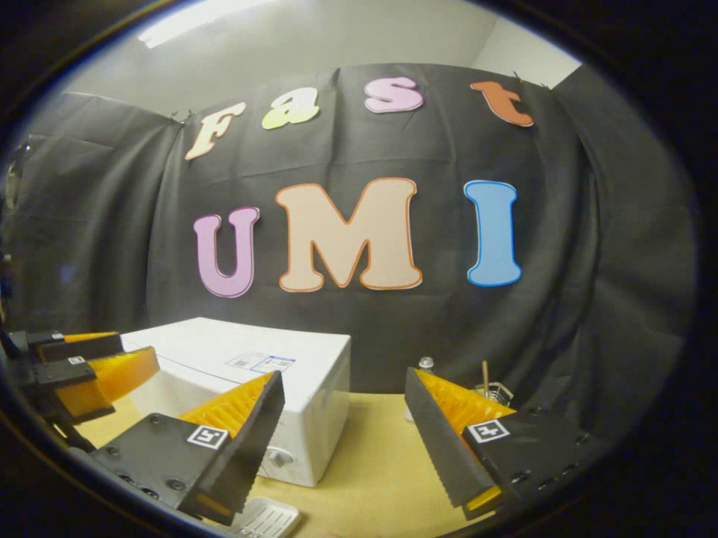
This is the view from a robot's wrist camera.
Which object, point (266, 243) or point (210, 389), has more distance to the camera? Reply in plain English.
Between point (266, 243) and point (210, 389), the one lying at greater depth is point (266, 243).
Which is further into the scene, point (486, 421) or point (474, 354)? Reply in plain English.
Measured from the camera, the farther of point (486, 421) and point (474, 354) is point (474, 354).
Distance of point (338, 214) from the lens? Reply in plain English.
The z-distance from the camera to point (338, 214) is 60.8 centimeters.
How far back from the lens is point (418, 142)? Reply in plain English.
Relative to the camera, point (418, 142) sits at a depth of 59.1 centimeters.
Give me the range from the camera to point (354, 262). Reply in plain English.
Point (354, 262) is at a depth of 60.2 centimeters.
